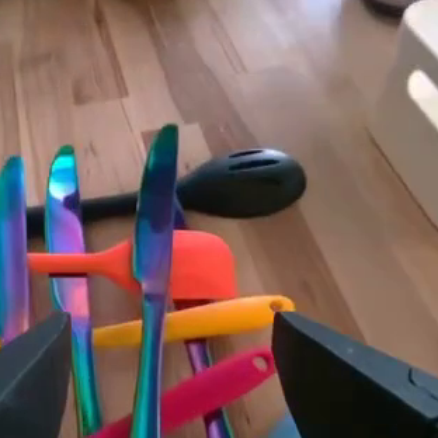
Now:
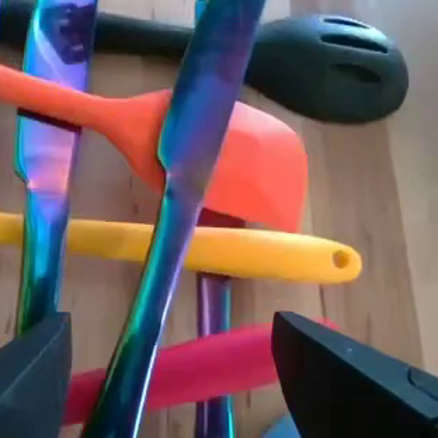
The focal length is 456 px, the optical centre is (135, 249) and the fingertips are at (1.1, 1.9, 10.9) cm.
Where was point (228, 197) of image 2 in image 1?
[185, 288]
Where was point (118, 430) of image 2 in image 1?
out of view
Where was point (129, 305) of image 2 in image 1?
[137, 370]
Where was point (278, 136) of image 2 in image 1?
[208, 243]
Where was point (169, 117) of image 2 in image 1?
[135, 252]
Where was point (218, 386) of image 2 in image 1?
[215, 401]
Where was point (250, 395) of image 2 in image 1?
[246, 411]
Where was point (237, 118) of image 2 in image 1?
[177, 240]
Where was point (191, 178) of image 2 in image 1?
[156, 284]
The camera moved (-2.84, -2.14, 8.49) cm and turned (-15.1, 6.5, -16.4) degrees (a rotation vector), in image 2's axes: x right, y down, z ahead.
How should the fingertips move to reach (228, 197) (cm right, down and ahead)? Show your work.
Match in image 1: (185, 288)
Lens distortion: small
With the camera's turn undone = (185, 288) rotated by (15.1, -6.5, 16.4) degrees = (138, 174)
Disparity in x = 138 − 228 = -90 px
Pixels from centre = 138 − 135 = 3 px
Depth = (focal length × move right − pixels from centre × move ahead) ÷ disparity = (456 × (-2.84) − 3 × 8.49) ÷ (-90) = (-1295.04 − 25.47) ÷ (-90) = -1320.51 ÷ (-90) = 14.7 cm
Right of the camera = (x − centre x) × depth ÷ focal length = (228 − 135) × 14.7 ÷ 456 = 3.0 cm
Down from the camera = (y − centre y) × depth ÷ focal length = (197 − 249) × 14.7 ÷ 456 = -1.7 cm
Offset = (right, down, depth) − fingertips = (3.0, -1.7, 14.7) − (1.1, 1.9, 10.9) = (1.9, -3.6, 3.8) cm
Between the fingers? no
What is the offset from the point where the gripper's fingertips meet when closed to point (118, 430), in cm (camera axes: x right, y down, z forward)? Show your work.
Match in image 1: out of view, so can't triangulate
Estimated depth ≈ 11.7 cm
Right of the camera = (x − centre x) × depth ÷ focal length = (118 − 135) × 11.7 ÷ 456 = -0.4 cm
Down from the camera = (y − centre y) × depth ÷ focal length = (430 − 249) × 11.7 ÷ 456 = 4.6 cm
Offset = (right, down, depth) − fingertips = (-0.4, 4.6, 11.7) − (1.1, 1.9, 10.9) = (-1.5, 2.7, 0.8) cm
Between the fingers? no
